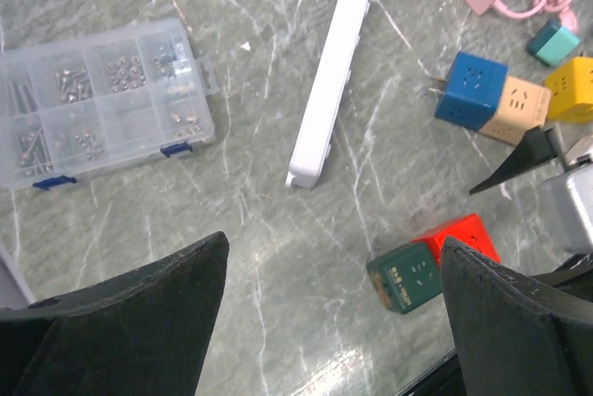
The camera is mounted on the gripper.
Query: If this photo were printed on thin paper and held up to a light, would the beige cube @ <525, 101> look to the left or right of the white power strip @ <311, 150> when seen from the back? Return JSON.
Result: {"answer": "left"}
Query: If the dark green cube plug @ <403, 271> slid steadily rightward across the picture while the beige cube @ <525, 101> stayed put, would their side-to-side gap shrink at first? Return JSON.
Result: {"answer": "yes"}
Query: After giving the photo a quarter turn to the left, is the gripper below or above the dark green cube plug? Return JSON.
Result: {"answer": "below"}
Query: A hand reaching in from which edge of the photo is less likely to knock the red adapter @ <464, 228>, left or right? Return JSON.
Result: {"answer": "left"}
Query: If the white power strip and the red adapter were packed into a tray keeping their left-to-right order from the photo, which end would the white power strip go in, right or left? Return JSON.
Result: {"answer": "left"}
